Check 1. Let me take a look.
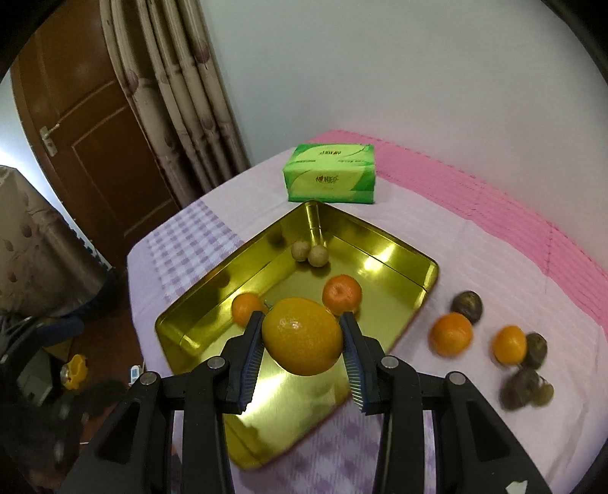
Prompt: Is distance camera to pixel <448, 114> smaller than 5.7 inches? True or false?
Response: False.

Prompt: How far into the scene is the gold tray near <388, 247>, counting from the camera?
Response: 9.2 inches.

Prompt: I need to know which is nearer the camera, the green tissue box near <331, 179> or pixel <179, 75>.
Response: The green tissue box near <331, 179>.

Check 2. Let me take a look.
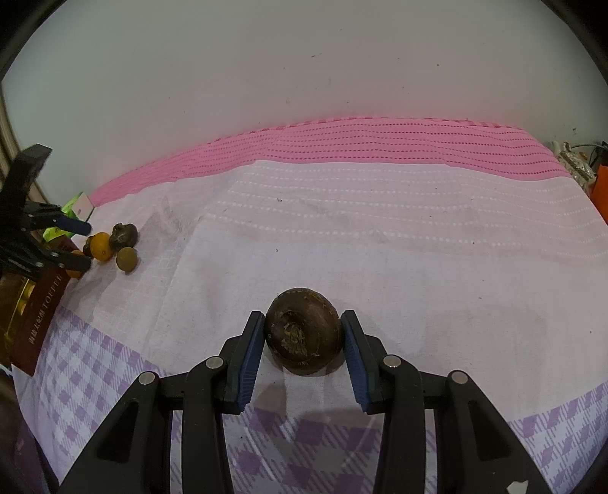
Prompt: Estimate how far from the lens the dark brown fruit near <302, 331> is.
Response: 4.0 inches.

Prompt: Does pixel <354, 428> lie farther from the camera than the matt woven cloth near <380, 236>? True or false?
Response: False.

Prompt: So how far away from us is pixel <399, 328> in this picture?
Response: 4.5 inches.

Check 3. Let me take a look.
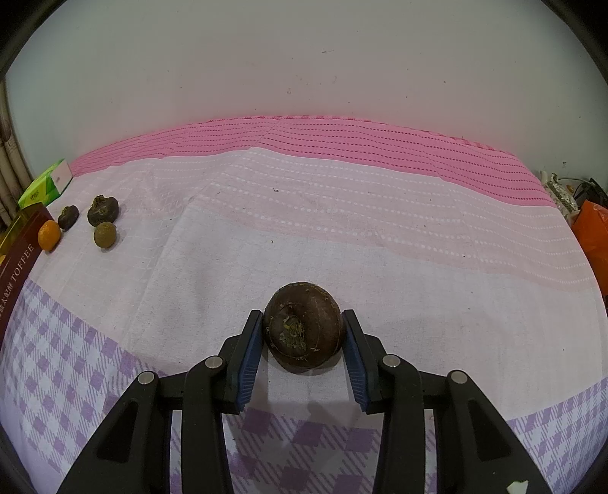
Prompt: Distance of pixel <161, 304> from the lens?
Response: 5.0 inches.

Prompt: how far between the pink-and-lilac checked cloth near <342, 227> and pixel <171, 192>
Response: 6.9 inches.

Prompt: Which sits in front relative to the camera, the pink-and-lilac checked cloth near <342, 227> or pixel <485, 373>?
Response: Pixel <485, 373>.

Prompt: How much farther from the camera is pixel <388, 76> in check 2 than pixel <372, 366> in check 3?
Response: 7.5 inches.

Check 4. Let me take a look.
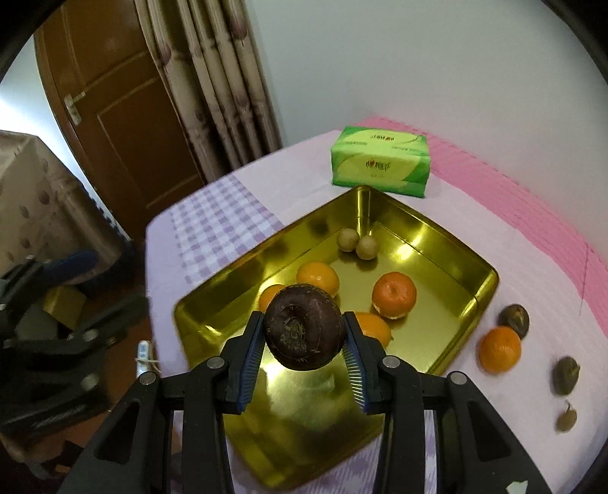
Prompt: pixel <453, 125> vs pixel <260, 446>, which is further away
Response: Pixel <453, 125>.

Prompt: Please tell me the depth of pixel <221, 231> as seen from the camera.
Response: 12.3 inches.

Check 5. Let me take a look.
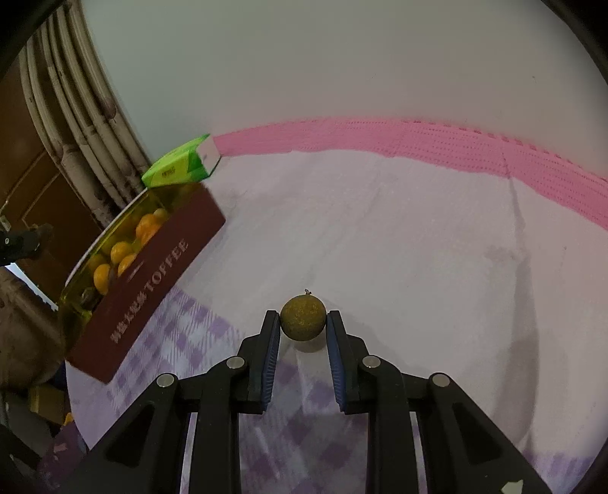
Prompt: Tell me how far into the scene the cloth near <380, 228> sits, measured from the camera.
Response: 6.9 inches.

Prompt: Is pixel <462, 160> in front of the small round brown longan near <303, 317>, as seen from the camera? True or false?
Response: False.

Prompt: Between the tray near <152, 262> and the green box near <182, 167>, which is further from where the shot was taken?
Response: The green box.

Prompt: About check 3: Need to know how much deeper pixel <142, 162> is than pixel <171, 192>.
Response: 2.6 inches.

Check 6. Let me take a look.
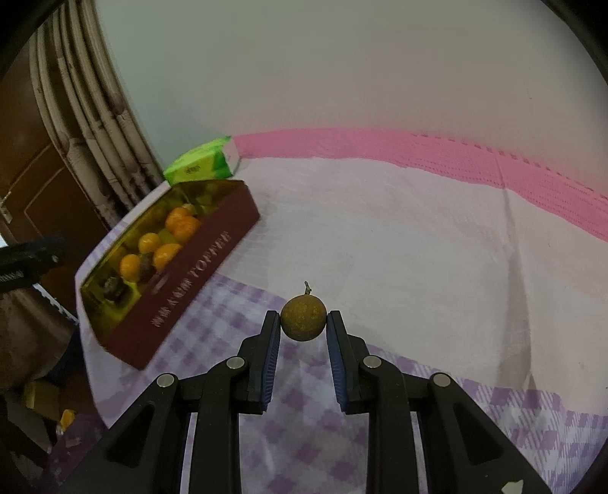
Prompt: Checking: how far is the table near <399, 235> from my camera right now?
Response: 8.1 inches.

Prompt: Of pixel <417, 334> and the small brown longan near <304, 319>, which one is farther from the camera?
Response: Pixel <417, 334>.

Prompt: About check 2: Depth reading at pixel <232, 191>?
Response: 8.8 inches.

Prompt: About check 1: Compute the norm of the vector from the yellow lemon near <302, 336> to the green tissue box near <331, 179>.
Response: 10.6 inches.

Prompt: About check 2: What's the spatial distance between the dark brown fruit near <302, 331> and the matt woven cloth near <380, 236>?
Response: 3.7 inches.

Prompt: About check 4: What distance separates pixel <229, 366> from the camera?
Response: 3.0 inches.

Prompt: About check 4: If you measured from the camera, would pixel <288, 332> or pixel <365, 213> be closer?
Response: Pixel <288, 332>.

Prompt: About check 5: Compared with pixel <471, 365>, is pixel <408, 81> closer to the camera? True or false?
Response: False.

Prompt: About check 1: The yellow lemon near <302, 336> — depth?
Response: 3.7 inches.

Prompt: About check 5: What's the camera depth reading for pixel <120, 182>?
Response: 34.4 inches.

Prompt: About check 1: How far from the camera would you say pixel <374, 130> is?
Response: 18.3 inches.

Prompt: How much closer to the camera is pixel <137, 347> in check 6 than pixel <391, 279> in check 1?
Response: 3.3 inches.

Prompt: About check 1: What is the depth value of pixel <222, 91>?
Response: 34.4 inches.

